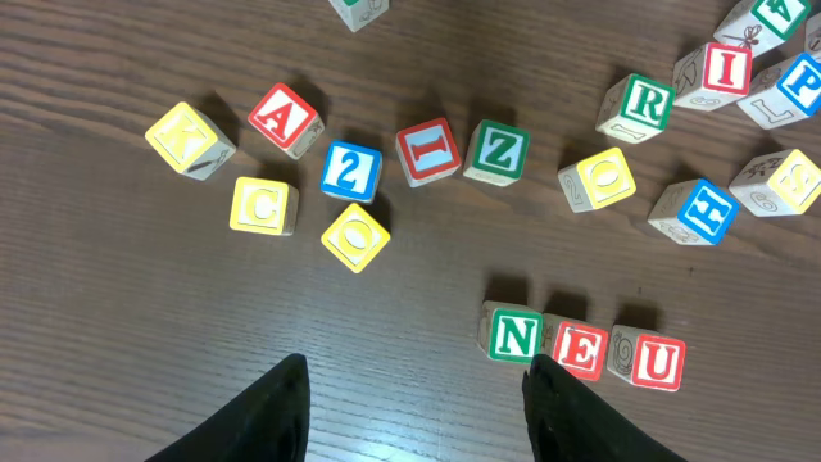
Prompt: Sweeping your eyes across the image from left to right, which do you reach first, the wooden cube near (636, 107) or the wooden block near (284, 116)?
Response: The wooden block

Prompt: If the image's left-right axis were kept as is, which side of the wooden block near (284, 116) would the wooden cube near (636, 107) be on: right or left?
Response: Right

